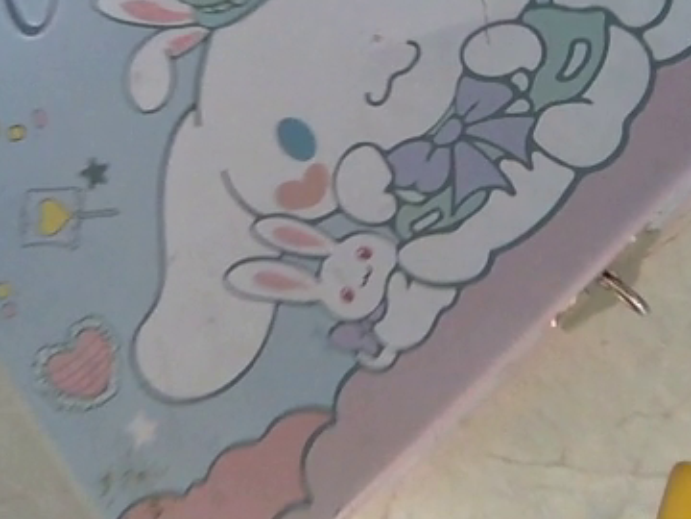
- How much farther than the pastel cartoon tin @ column 381, row 123 is pixel column 77, row 81 from the camera, in millimetres? Format: JSON
- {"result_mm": 21}
- I want to know how far pixel column 382, row 225 is from the camera. Give it in millimetres. Format: JSON
- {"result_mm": 113}
- In the actual world, the pastel cartoon tin @ column 381, row 123 is how far from pixel column 77, row 81, in millimetres? Format: JSON
- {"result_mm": 60}
- Please determine how far apart pixel column 382, row 225 and pixel column 221, row 318 are. Give it in millimetres. Format: JSON
- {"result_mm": 31}
- Tell me: pixel column 221, row 318 or pixel column 453, row 502, which is nearer the camera? Format: JSON
- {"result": "pixel column 221, row 318"}
- Tell me how much more distant pixel column 421, row 510 is than pixel column 267, row 327. Give it in millimetres. Format: JSON
- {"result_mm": 66}
